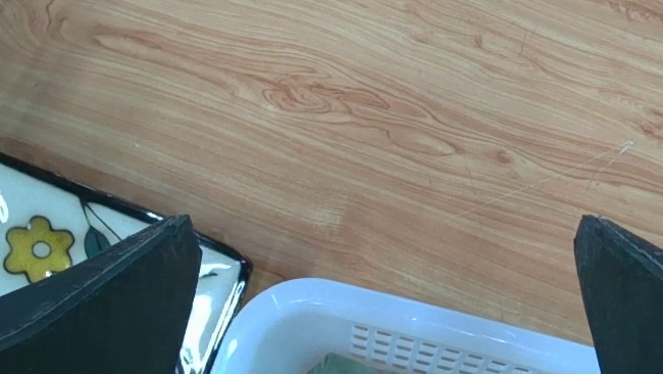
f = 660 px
Which object has the greater depth, the point at (x=479, y=35) or the point at (x=408, y=306)?
point at (x=479, y=35)
The point at (x=648, y=353) is how far from the point at (x=551, y=157) in centimetres?
31.6
How far into the scene is the point at (x=551, y=157), counting from the camera in centimetres?
40.4
Check which of the point at (x=648, y=353) and the point at (x=627, y=44) is farther from the camera.
point at (x=627, y=44)
What's the depth of the point at (x=112, y=162) in this frame in centimetres?
42.8
Judge whether the point at (x=457, y=66) lies more than 100 cm away from the camera. Answer yes or no.
no
